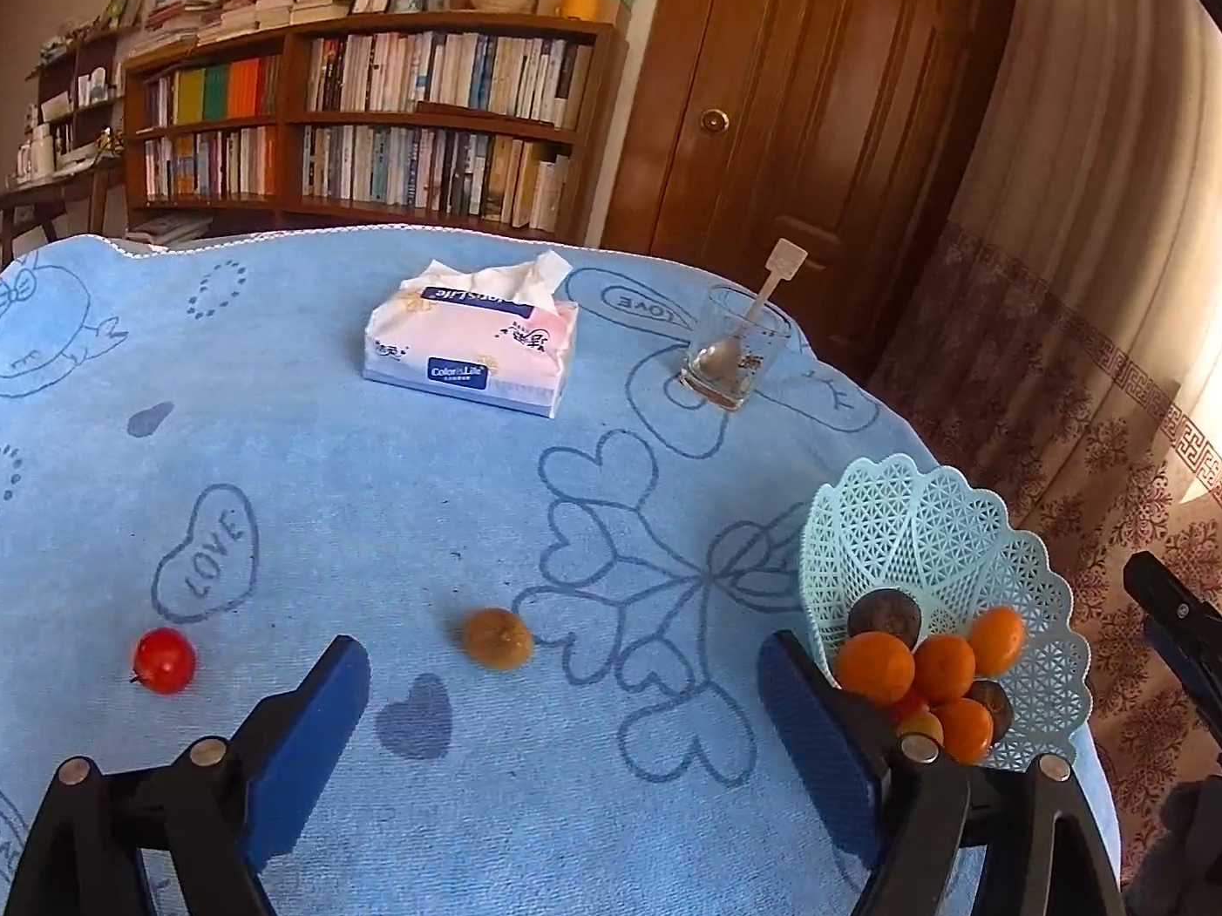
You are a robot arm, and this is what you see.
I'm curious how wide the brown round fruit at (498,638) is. around 2.8 cm
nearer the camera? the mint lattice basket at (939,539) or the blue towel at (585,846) the blue towel
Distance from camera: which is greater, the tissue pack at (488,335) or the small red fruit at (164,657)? the tissue pack
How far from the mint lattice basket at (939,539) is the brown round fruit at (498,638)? around 28.0 cm
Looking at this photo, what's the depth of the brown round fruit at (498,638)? around 20.2 cm
